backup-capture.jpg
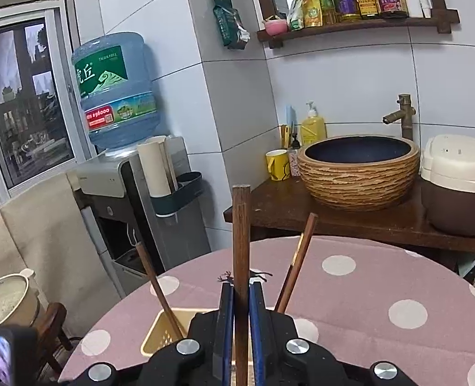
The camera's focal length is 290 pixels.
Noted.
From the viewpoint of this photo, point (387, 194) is 67 centimeters away.
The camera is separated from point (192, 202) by 104 centimeters.
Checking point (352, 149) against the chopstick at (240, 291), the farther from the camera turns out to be point (352, 149).
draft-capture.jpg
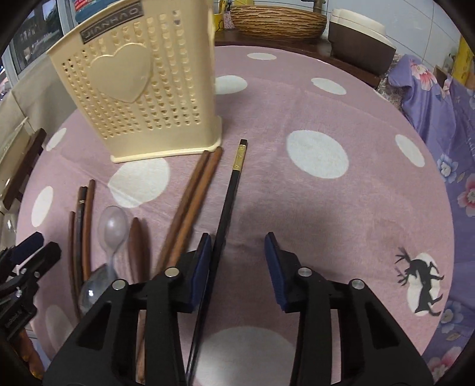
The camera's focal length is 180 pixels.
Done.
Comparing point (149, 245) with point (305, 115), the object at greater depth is point (305, 115).
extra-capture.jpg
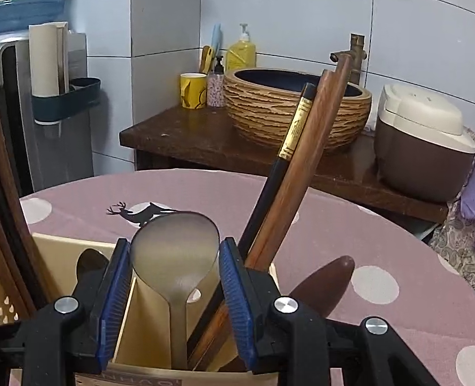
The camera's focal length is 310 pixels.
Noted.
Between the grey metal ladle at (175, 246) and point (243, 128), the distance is 61 centimeters.
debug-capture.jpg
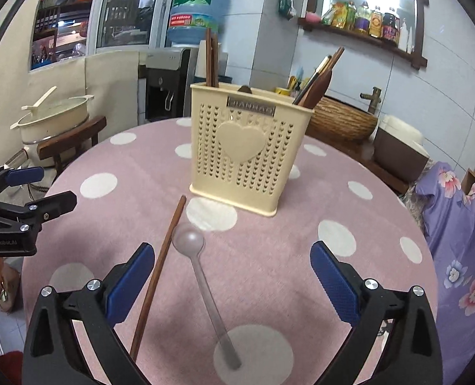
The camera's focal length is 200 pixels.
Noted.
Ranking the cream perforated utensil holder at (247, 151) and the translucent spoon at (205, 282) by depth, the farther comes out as the cream perforated utensil holder.
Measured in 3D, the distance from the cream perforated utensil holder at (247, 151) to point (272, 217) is 10 centimeters.
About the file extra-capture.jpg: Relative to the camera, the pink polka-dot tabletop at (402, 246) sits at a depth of 42 centimeters.
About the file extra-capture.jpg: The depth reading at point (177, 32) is 85 centimeters.
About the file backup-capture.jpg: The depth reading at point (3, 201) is 75 centimeters.
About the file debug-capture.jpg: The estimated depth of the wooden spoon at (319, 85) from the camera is 16 centimeters.
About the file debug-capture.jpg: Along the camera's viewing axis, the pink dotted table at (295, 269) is 21 centimeters out.
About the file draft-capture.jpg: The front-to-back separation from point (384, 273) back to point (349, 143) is 8 centimeters.
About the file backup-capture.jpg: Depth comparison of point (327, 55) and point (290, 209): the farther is point (327, 55).
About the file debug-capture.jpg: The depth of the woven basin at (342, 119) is 61 centimeters.
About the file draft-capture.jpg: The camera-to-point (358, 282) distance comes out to 6 centimeters.
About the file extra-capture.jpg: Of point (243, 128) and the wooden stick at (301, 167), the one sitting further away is point (243, 128).
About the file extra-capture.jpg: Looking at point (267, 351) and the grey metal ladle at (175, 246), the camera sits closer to point (267, 351).
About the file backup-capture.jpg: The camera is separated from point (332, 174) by 70 centimeters.
